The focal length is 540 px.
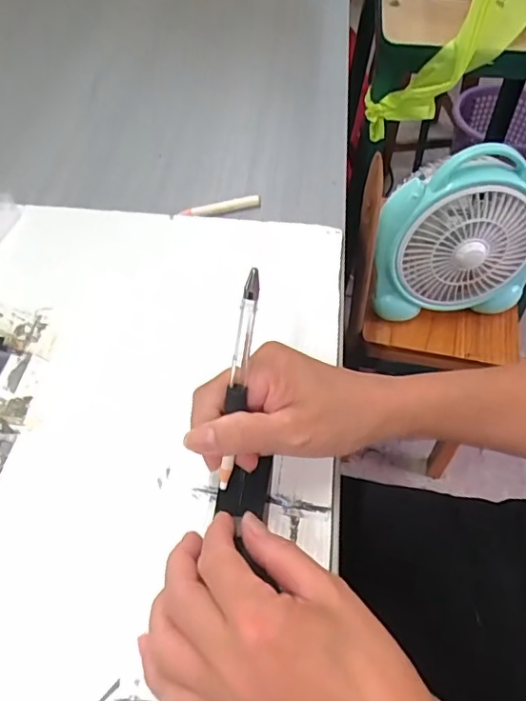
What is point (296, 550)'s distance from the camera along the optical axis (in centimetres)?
28.3

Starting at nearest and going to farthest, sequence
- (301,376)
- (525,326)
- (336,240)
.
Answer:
(301,376) → (336,240) → (525,326)

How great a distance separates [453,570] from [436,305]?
40.6 cm

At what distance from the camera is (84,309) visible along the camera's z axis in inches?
16.43

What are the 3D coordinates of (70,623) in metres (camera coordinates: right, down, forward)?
(-0.107, 0.152, 0.302)

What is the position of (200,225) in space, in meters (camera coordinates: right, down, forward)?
(-0.055, -0.109, 0.475)

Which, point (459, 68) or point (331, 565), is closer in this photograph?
point (331, 565)

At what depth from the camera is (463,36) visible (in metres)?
0.610

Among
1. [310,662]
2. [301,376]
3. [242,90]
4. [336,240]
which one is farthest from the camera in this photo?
[242,90]

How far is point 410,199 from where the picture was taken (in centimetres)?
66.4

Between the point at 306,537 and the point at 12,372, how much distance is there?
0.236 metres

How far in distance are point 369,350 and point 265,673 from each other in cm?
62.6

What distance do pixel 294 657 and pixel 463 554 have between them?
0.963 feet

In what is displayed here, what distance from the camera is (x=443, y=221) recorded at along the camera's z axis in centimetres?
67.9

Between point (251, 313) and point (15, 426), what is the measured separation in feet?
0.641

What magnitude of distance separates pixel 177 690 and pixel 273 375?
0.533 feet

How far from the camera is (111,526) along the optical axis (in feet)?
1.086

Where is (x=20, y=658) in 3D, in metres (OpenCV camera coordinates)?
(-0.131, 0.166, 0.292)

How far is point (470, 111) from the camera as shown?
1466 millimetres

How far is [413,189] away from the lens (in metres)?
0.662

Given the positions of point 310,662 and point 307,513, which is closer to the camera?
point 310,662

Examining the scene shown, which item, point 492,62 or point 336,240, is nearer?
point 336,240

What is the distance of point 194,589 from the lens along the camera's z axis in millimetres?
265
